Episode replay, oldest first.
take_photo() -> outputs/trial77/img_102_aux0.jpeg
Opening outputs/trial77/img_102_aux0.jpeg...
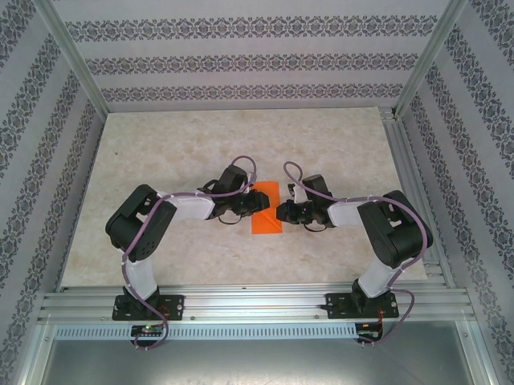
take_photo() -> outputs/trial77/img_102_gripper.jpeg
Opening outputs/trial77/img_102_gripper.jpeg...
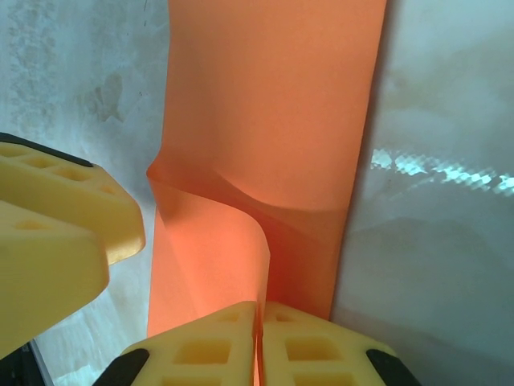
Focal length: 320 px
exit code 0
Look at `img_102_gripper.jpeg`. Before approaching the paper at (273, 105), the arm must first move 0 in right and 2 in up.
